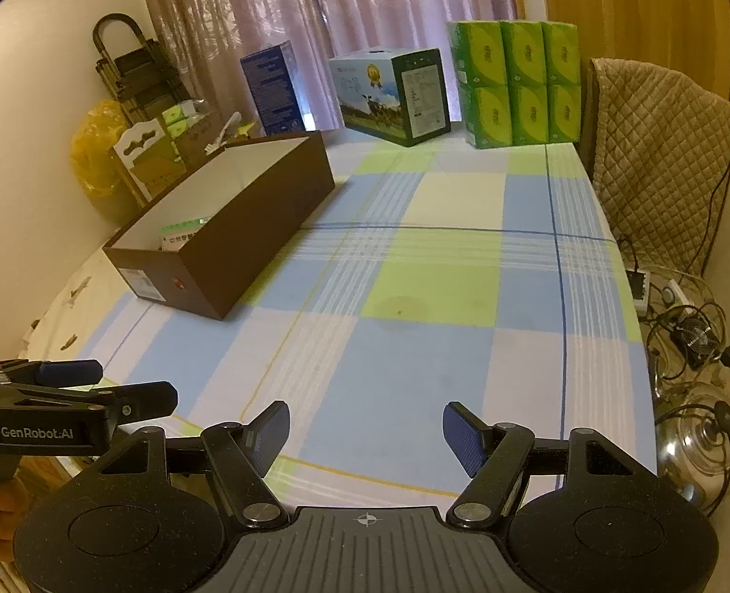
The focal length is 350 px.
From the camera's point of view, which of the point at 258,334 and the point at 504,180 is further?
the point at 504,180

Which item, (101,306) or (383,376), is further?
(101,306)

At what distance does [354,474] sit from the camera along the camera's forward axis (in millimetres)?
277

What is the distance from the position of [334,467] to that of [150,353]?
323 millimetres

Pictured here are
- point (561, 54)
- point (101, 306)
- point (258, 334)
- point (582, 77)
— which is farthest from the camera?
point (101, 306)

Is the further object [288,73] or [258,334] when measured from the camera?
[288,73]

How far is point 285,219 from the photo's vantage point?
0.539m

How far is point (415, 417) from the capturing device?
0.304 metres

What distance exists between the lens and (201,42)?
58.66 inches

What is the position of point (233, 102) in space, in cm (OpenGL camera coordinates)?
(-73.1, 110.7, -172.0)

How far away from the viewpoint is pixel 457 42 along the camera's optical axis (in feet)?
1.706

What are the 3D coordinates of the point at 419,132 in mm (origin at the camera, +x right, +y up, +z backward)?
(116, 351, -707)

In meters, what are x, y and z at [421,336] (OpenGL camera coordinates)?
(0.059, -0.041, -0.368)

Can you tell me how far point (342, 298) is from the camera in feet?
1.426

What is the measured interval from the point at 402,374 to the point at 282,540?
0.983ft

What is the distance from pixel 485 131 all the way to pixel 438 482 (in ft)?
2.055

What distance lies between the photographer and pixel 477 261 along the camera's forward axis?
431 millimetres

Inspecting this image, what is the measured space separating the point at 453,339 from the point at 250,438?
0.293m

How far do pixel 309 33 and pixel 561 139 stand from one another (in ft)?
4.454

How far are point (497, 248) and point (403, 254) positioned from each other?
12.4 cm

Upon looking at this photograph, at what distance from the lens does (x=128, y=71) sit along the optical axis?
138.8 centimetres

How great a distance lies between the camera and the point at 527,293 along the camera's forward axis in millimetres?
378

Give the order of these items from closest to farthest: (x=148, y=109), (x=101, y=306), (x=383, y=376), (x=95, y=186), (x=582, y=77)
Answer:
(x=383, y=376) → (x=582, y=77) → (x=101, y=306) → (x=95, y=186) → (x=148, y=109)
